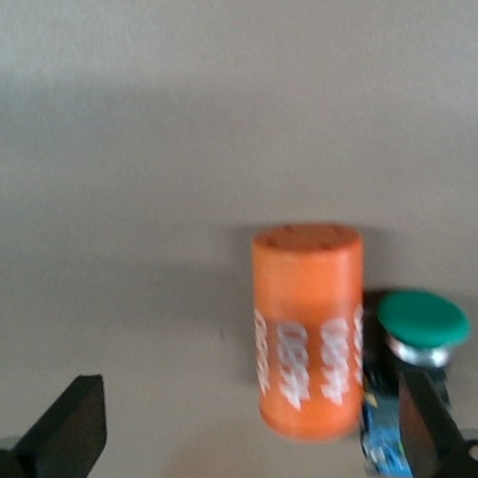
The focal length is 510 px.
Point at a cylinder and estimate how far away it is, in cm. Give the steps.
Location: (309, 332)
Edges: (308, 223), (308, 440)
Apparent size = 440 − 223 = 217 px
Physical size ≈ 8.9 cm
Distance from the camera = focal length × physical size / apparent size = 510 × 8.9 / 217 = 20.9 cm
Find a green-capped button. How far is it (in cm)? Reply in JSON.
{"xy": [420, 321], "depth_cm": 21.3}
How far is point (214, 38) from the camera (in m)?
0.22
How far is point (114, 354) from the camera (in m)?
0.25
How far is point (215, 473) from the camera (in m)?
0.26
